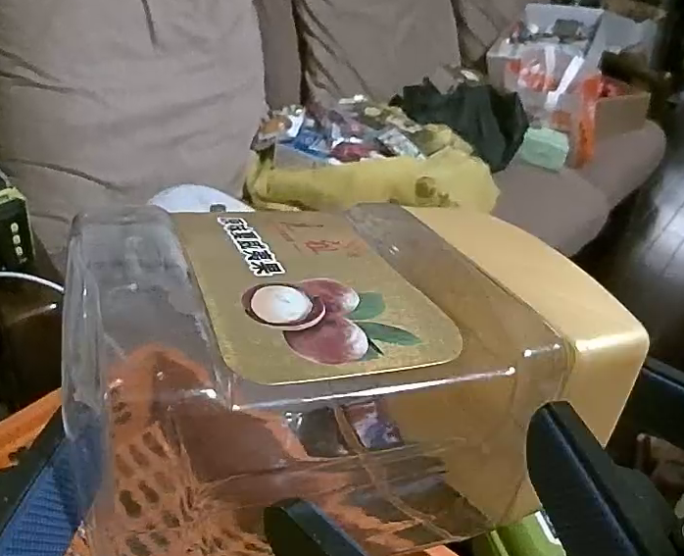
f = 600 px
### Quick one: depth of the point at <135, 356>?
91 mm

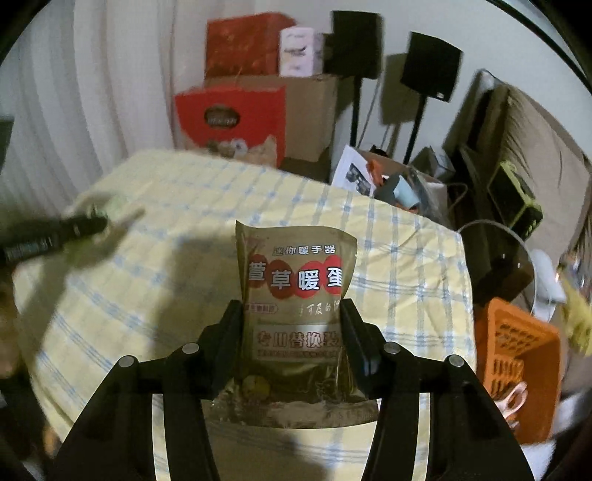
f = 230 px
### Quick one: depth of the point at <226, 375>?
77 mm

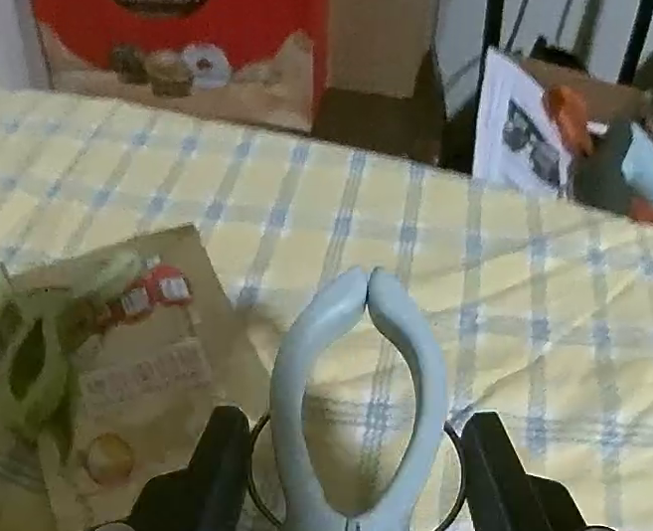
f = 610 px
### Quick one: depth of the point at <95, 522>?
172 mm

